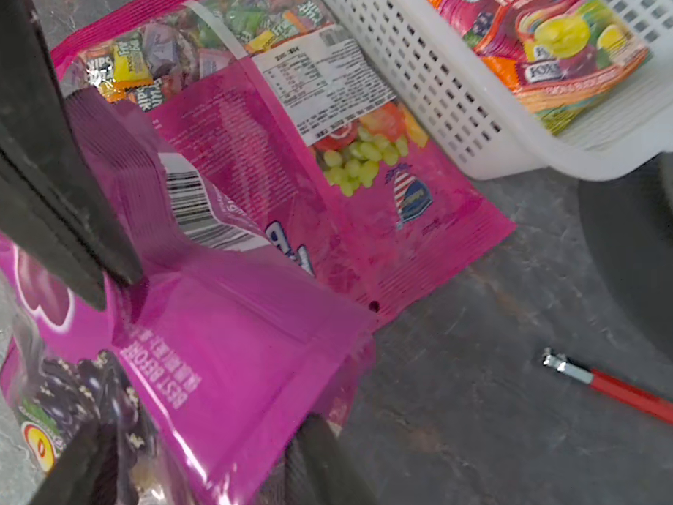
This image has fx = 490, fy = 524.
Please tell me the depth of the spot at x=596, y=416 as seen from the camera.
~36.6 centimeters

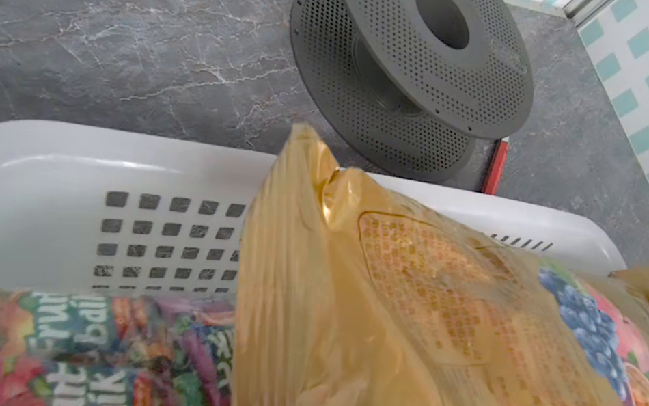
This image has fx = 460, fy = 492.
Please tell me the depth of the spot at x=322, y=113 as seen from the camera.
~35.4 centimeters

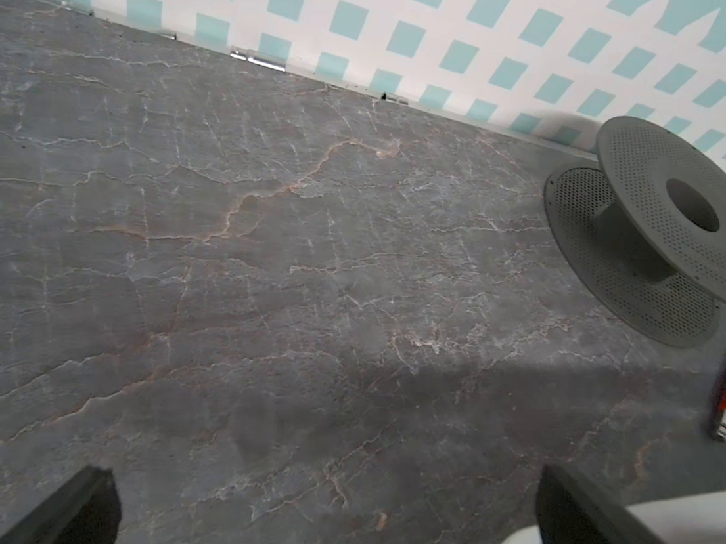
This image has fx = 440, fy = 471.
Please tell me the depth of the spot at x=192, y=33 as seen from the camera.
~38.9 centimeters

